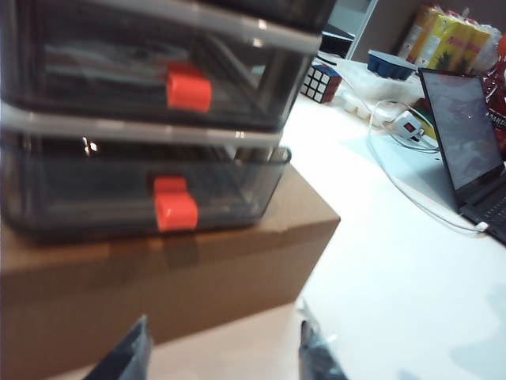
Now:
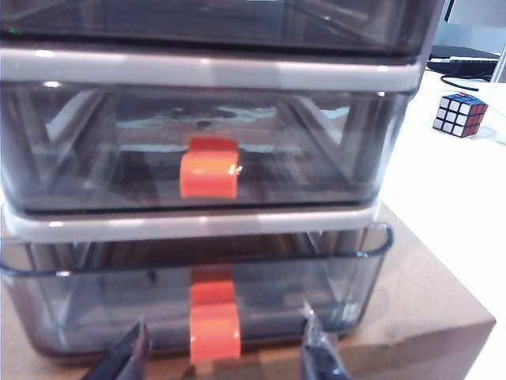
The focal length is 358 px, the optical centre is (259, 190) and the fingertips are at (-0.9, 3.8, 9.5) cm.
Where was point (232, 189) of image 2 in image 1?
[206, 105]
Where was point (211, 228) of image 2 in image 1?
[173, 135]
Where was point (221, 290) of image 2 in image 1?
[177, 182]
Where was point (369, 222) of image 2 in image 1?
[276, 145]
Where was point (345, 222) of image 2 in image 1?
[261, 141]
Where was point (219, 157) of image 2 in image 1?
[196, 78]
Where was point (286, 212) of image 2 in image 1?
[224, 130]
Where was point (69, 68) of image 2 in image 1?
out of view
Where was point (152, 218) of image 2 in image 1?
[129, 122]
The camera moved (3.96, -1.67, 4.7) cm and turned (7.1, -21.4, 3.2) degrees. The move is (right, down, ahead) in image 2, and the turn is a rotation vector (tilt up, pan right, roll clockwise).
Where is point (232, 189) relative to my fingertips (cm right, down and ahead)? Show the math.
Match in image 1: (206, 105)
Lens distortion: small
With the camera's turn undone = (206, 105) rotated by (-7.1, 21.4, -3.2) degrees = (338, 150)
Parallax in x = 338 - 232 = 106 px
Pixels from centre = 338 - 259 = 79 px
Depth = (focal length * move right - pixels from centre * move ahead) / parallax = (358 * 3.96 - 79 * 4.7) / 106 = (1417.68 - 371.3) / 106 = 1046.38 / 106 = 9.9 cm
Right of the camera = (x - centre x) * depth / focal length = (232 - 259) * 9.9 / 358 = -0.7 cm
Down from the camera = (y - centre y) * depth / focal length = (189 - 190) * 9.9 / 358 = 0.0 cm
From the fingertips = (right, down, depth) - fingertips = (-0.7, 0.0, 9.9) - (-0.9, 3.8, 9.5) = (0.2, -3.8, 0.4) cm
Would closing now pinch that exact spot? no
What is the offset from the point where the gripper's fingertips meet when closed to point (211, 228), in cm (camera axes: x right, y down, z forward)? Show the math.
Match in image 1: (173, 135)
Lens distortion: small
With the camera's turn undone = (173, 135) rotated by (-7.1, 21.4, -3.2) degrees = (307, 182)
Parallax in x = 307 - 211 = 96 px
Pixels from centre = 307 - 259 = 48 px
Depth = (focal length * move right - pixels from centre * move ahead) / parallax = (358 * 3.96 - 48 * 4.7) / 96 = (1417.68 - 225.6) / 96 = 1192.08 / 96 = 12.4 cm
Right of the camera = (x - centre x) * depth / focal length = (211 - 259) * 12.4 / 358 = -1.7 cm
Down from the camera = (y - centre y) * depth / focal length = (228 - 190) * 12.4 / 358 = 1.3 cm
From the fingertips = (right, down, depth) - fingertips = (-1.7, 1.3, 12.4) - (-0.9, 3.8, 9.5) = (-0.8, -2.5, 2.9) cm
Would closing now pinch that exact spot? no
